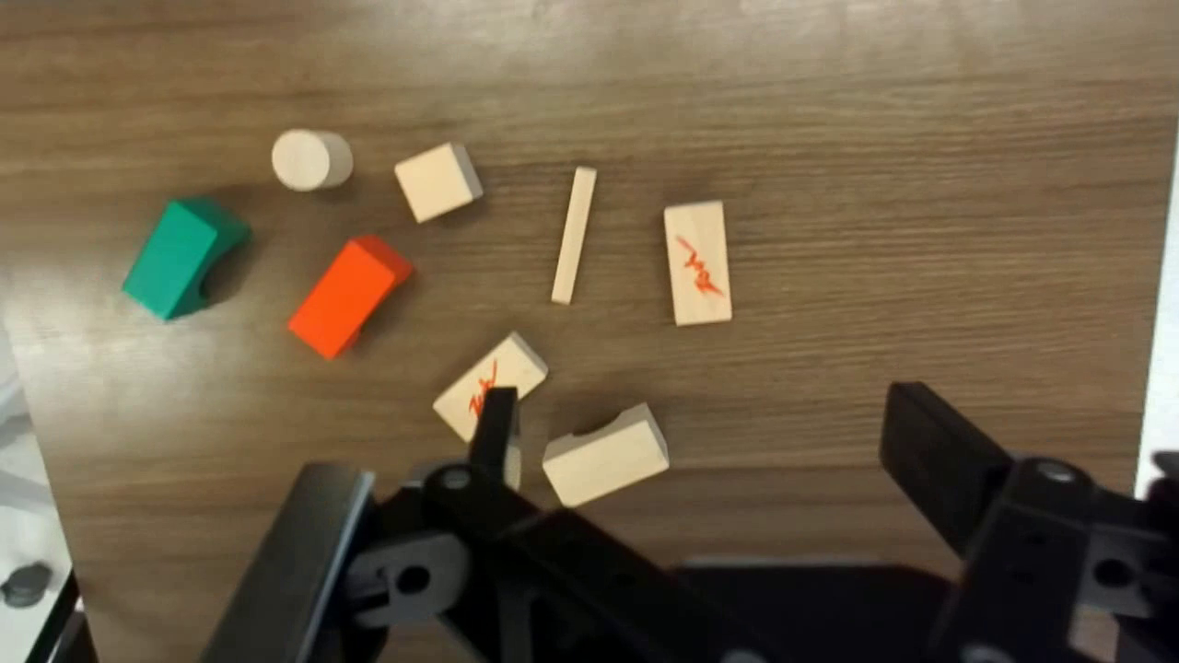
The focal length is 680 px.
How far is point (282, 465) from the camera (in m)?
0.387
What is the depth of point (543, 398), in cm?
36.8
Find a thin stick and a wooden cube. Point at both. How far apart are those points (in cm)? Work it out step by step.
Thin stick: pixel (575, 237), depth ~ 34.0 cm
Wooden cube: pixel (438, 181), depth ~ 31.6 cm
Gap in the image plane ~ 6.7 cm
Depth gap = 34.0 - 31.6 = 2.4 cm
Straight-line distance = sqrt(gap in the image plane**2 + depth gap**2) = sqrt(6.7**2 + 2.4**2) = 7.1 cm
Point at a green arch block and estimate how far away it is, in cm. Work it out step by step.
Location: (179, 258)
Opposite edges: (149, 310), (219, 204)
Size in the image = sqrt((219 - 149)**2 + (310 - 204)**2) = 127 px
Real size ~ 6.2 cm
Depth = focal length * real size / size in the image = 680 * 6.2 / 127 = 33.2 cm
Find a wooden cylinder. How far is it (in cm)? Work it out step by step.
Location: (312, 161)
Opposite edges: (272, 160), (353, 160)
Size in the image = 353 - 272 = 81 px
Real size ~ 3.6 cm
Depth = focal length * real size / size in the image = 680 * 3.6 / 81 = 30.2 cm
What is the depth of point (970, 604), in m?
0.079
